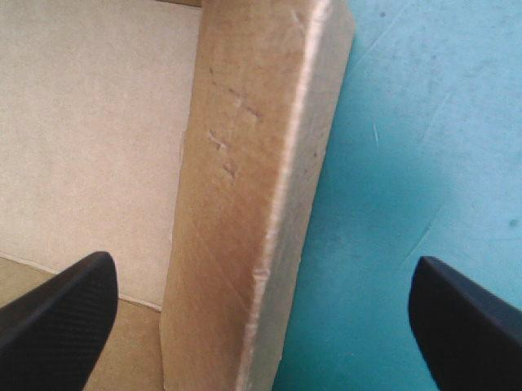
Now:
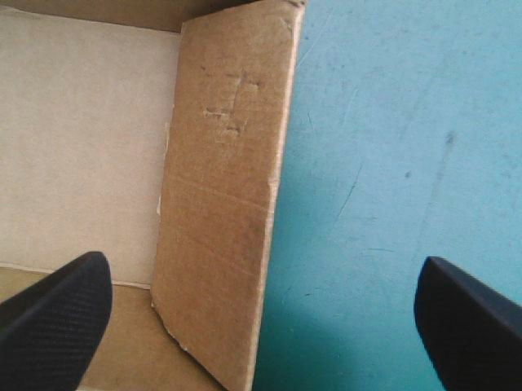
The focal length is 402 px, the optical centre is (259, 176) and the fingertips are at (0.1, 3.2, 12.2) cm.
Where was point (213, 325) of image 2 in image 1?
out of view
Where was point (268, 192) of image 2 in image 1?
[252, 287]
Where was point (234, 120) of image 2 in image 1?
[230, 159]
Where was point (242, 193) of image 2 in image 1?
[228, 269]
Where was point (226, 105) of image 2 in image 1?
[225, 134]
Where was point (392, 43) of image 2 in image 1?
[519, 25]
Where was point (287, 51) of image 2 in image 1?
[294, 72]
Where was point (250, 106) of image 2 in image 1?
[246, 146]
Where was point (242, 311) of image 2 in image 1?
out of view
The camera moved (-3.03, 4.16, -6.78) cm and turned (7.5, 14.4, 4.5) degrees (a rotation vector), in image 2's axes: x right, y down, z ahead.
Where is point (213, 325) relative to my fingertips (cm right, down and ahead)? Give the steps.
Match in image 1: out of view, so can't triangulate
Estimated depth ≈ 19.5 cm
Right of the camera = (x - centre x) × depth / focal length = (213 - 259) × 19.5 / 402 = -2.2 cm
Down from the camera = (y - centre y) × depth / focal length = (325 - 176) × 19.5 / 402 = 7.2 cm
Offset = (right, down, depth) - fingertips = (-2.2, 7.2, 19.5) - (0.1, 3.2, 12.2) = (-2.3, 4.0, 7.3) cm
If I closed now, would that point be between the fingertips? no
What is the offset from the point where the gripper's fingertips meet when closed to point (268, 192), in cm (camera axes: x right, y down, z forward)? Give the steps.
Match in image 1: (252, 287)
Lens distortion: small
With the camera's turn undone = (252, 287) rotated by (-7.5, -14.4, -4.5) degrees = (157, 356)
Disparity in y = 356 - 192 = 164 px
Pixels from centre = 356 - 176 = 180 px
Depth = (focal length × move down - pixels from centre × move ahead) / disparity = (402 × 4.16 - 180 × (-6.78)) / 164 = (1672.32 - (-1220.4)) / 164 = 2892.72 / 164 = 17.6 cm
Right of the camera = (x - centre x) × depth / focal length = (268 - 259) × 17.6 / 402 = 0.4 cm
Down from the camera = (y - centre y) × depth / focal length = (192 - 176) × 17.6 / 402 = 0.7 cm
Offset = (right, down, depth) - fingertips = (0.4, 0.7, 17.6) - (0.1, 3.2, 12.2) = (0.3, -2.5, 5.4) cm
If I closed now, would that point be between the fingertips? no
